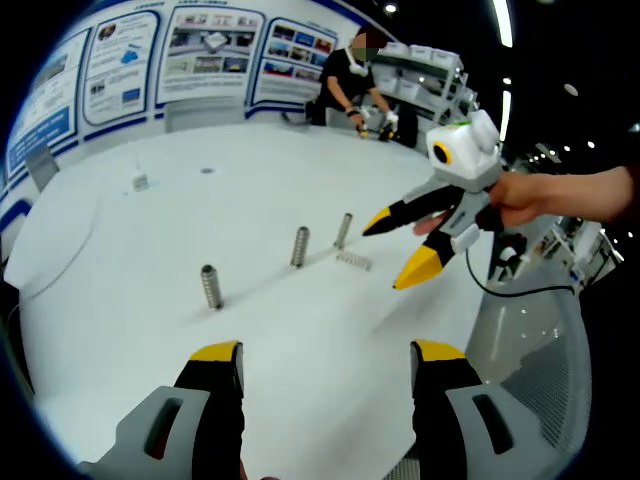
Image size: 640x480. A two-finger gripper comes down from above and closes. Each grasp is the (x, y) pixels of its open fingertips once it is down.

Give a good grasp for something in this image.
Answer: [[280, 252], [317, 247]]

